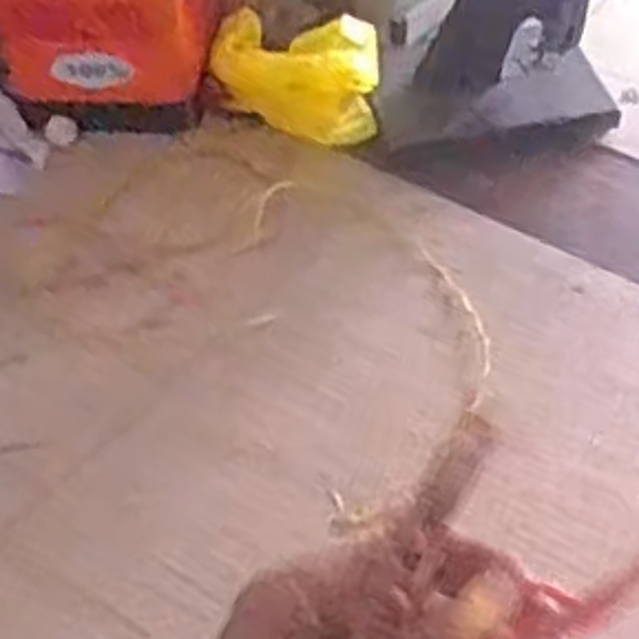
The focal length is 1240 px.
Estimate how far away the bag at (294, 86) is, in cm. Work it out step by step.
Edge pixels: (208, 72), (380, 72)
Physical span ≈ 21.7 cm
Span in the image = 380 − 208 = 172 px
Depth = focal length × physical span ÷ span in the image = 1240 × 21.7 ÷ 172 = 156.4 cm
